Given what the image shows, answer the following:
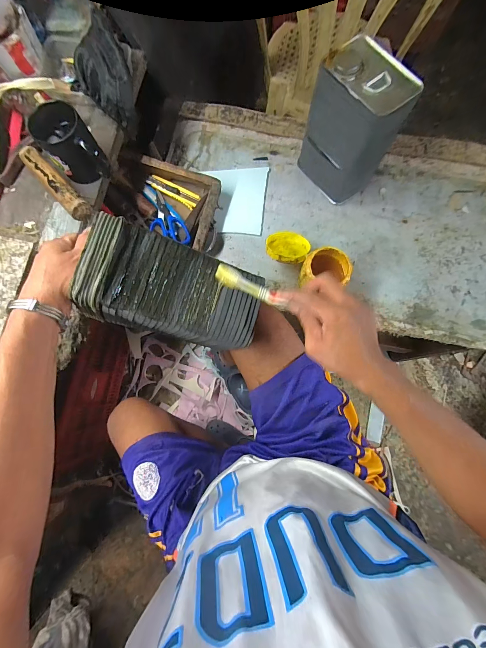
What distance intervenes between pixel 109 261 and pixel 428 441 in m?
0.420

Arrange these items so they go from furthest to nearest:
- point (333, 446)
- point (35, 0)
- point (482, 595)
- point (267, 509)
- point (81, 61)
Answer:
point (35, 0)
point (81, 61)
point (333, 446)
point (267, 509)
point (482, 595)

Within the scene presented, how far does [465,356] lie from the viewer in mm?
1052

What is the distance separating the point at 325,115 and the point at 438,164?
1.204 feet

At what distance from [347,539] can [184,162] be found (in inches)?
31.76

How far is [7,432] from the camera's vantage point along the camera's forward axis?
262mm

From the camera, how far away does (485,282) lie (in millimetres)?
639

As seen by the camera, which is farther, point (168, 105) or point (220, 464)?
point (168, 105)

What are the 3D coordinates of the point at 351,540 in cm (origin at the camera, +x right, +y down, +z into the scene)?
(11.4, 22.8, 29.7)

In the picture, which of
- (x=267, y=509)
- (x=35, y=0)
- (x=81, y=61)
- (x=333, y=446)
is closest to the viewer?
(x=267, y=509)

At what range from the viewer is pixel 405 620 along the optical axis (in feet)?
0.667

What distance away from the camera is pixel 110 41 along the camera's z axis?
1.643 ft

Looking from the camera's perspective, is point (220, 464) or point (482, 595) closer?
point (482, 595)

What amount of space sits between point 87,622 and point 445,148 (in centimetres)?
126.9

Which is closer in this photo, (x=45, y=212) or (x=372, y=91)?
(x=372, y=91)

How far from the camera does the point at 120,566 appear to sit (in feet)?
2.489

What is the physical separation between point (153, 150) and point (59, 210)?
0.347m

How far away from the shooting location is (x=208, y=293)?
369 millimetres

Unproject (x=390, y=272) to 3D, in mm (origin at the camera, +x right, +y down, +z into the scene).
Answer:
(341, -118, 650)

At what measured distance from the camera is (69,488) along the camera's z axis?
0.664 m

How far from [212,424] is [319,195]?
78.3 cm

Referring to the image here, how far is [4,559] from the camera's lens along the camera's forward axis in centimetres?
22.7

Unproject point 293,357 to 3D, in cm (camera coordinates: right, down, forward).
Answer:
(8.2, 5.4, 45.4)
